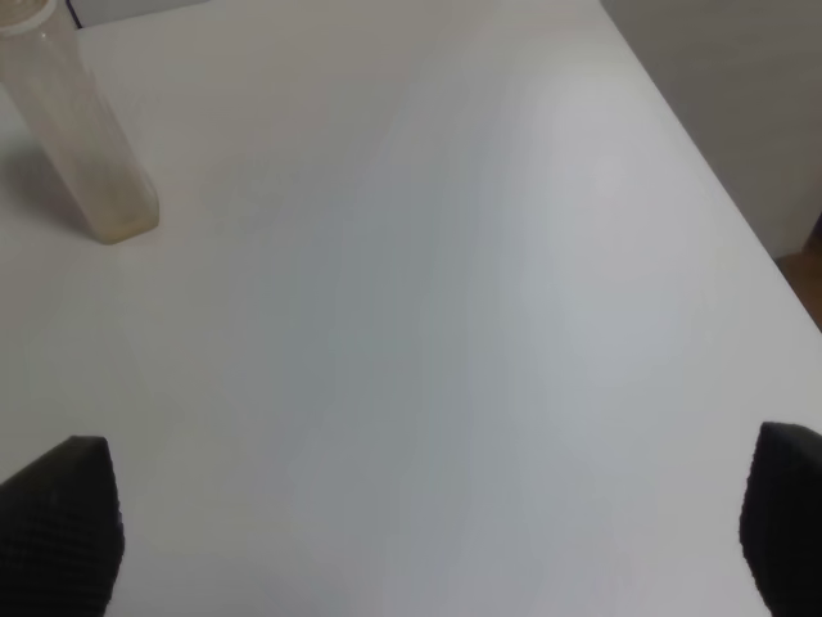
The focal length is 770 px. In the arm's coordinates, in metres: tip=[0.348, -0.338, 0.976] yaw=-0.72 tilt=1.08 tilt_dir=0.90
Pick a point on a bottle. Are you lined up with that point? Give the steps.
Bottle: at (49, 84)
Spot straight below the gripper: below the picture
Offset right in the picture: about -0.200 m
Offset up in the picture: about 0.296 m
Picture right, in the arm's axes = (cos(yaw), sin(yaw)) = (cos(-0.72), sin(-0.72)) = (0.752, -0.659)
Picture up, in the arm's axes = (-sin(yaw), cos(yaw)) = (0.659, 0.752)
Move = offset right * picture right + offset up * picture up = -0.200 * (0.752, -0.659) + 0.296 * (0.659, 0.752) = (0.045, 0.354) m
Target = tip + move = (0.348, -0.338) + (0.045, 0.354) = (0.393, 0.016) m
Distance to move = sqrt(0.045^2 + 0.354^2) = 0.357 m
Lined up (within 0.02 m)? 0.357 >= 0.02, so no
